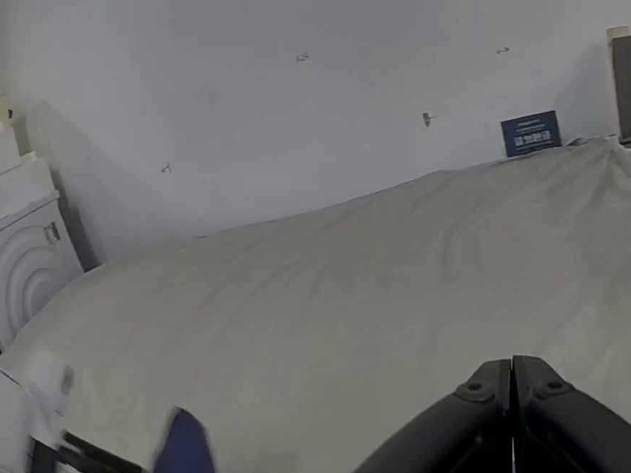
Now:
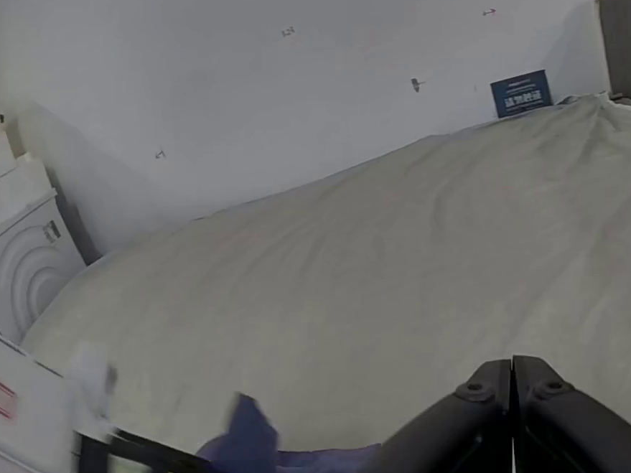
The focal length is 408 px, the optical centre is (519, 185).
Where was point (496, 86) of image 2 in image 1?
[506, 124]
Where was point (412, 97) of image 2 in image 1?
[422, 132]
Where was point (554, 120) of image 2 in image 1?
[564, 162]
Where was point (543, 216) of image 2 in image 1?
[553, 261]
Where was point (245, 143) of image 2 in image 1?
[253, 165]
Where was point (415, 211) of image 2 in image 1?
[422, 248]
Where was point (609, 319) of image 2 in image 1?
[619, 369]
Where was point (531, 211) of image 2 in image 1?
[540, 255]
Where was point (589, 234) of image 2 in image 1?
[599, 282]
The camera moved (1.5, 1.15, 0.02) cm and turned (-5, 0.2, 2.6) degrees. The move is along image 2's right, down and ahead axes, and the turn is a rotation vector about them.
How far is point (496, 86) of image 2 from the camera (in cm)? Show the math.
Match in image 1: (506, 124)
Lens distortion: small
With the camera's turn undone = (506, 124) rotated by (5, -0.2, -2.6) degrees = (501, 88)
Parallax in x = 501 - 496 = 5 px, too small to triangulate
Depth ≈ 123.3 cm
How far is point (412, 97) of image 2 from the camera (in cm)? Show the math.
Match in image 1: (422, 132)
Lens distortion: small
With the camera's turn undone = (422, 132) rotated by (5, -0.2, -2.6) degrees = (416, 100)
Parallax in x = 416 - 412 = 4 px, too small to triangulate
Depth ≈ 119.6 cm
